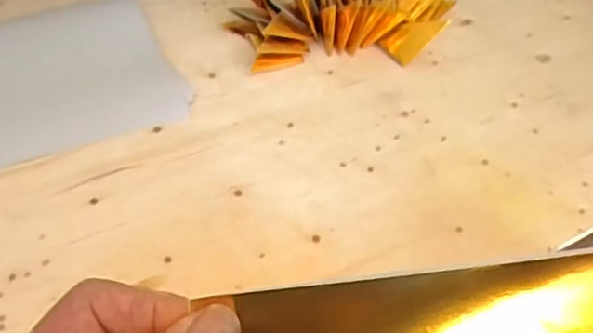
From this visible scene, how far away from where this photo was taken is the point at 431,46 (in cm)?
79.6

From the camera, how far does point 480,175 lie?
25.31 inches

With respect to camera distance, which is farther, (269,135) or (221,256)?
(269,135)

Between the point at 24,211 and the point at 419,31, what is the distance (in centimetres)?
50.4

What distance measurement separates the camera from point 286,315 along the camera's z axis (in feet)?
1.289

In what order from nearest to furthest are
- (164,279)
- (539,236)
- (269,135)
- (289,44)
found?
(164,279) < (539,236) < (269,135) < (289,44)

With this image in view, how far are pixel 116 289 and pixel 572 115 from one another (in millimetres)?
666

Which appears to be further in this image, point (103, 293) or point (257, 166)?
point (257, 166)

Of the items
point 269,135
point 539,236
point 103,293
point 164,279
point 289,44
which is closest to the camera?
point 103,293

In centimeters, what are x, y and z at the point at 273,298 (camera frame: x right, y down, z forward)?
(-1.5, 8.6, 39.6)

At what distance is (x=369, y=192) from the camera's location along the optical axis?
2.027 feet

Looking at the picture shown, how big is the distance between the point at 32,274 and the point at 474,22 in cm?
64.0

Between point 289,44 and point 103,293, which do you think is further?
point 289,44

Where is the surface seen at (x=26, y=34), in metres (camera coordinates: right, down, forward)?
(-0.329, -0.160, 0.748)

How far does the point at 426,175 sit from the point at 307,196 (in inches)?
5.14

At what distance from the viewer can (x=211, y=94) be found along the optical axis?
2.298ft

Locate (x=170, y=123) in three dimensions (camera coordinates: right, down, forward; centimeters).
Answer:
(-13.7, -4.7, 66.4)

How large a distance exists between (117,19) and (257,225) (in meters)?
0.375

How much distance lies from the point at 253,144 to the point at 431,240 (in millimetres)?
211

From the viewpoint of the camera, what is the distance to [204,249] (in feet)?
1.824

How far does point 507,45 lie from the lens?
2.685ft

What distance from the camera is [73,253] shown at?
543 mm

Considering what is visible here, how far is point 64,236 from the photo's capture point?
0.557m
